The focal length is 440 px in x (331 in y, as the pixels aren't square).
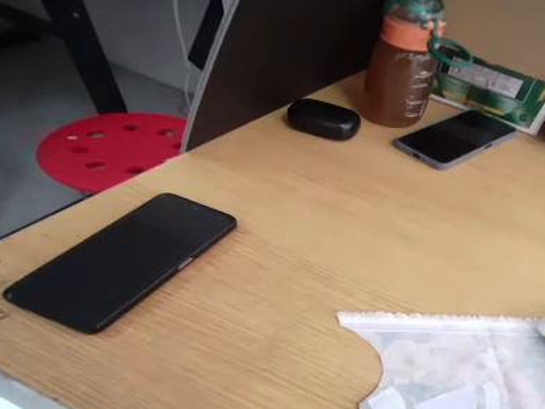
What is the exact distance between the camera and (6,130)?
1.929m

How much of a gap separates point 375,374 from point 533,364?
128 millimetres

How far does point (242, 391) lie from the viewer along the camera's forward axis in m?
0.282

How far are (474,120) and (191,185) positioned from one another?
1.362 feet

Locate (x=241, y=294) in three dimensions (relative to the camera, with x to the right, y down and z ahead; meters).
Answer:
(-0.025, 0.094, 0.358)

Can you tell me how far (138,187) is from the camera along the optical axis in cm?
46.6

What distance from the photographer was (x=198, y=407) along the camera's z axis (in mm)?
276

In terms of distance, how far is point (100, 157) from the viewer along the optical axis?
998 mm

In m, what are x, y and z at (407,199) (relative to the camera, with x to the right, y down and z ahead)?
(0.138, -0.009, 0.450)

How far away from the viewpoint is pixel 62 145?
1.016 metres

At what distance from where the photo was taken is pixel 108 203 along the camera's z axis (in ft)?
1.474

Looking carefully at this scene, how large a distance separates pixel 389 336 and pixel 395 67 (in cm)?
39.8

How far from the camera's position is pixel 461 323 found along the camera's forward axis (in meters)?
0.313

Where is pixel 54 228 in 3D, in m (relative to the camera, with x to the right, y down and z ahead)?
(-0.172, 0.034, 0.427)

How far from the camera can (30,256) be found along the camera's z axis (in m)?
0.399
